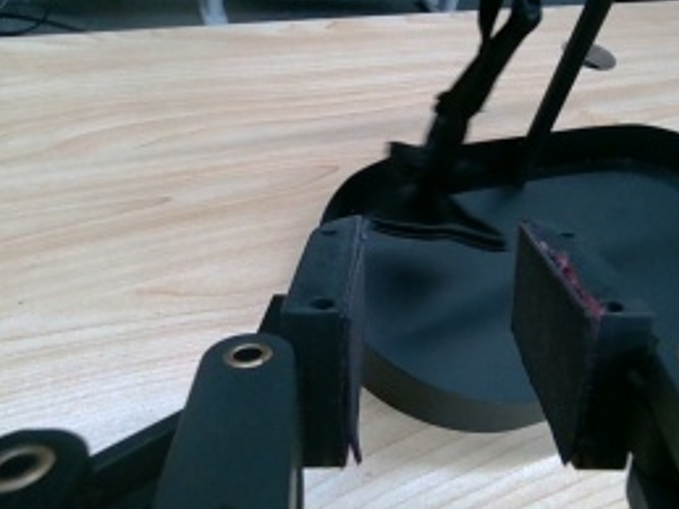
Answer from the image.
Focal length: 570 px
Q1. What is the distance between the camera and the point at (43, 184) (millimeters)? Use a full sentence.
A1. Measured from the camera, the point at (43, 184) is 309 mm away.

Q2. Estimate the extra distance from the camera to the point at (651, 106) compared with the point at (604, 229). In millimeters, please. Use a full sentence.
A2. The range offset of the point at (651, 106) beyond the point at (604, 229) is 103 mm.

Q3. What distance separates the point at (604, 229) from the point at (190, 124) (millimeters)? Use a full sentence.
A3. A straight line from the point at (604, 229) to the point at (190, 124) would be 261 mm long.

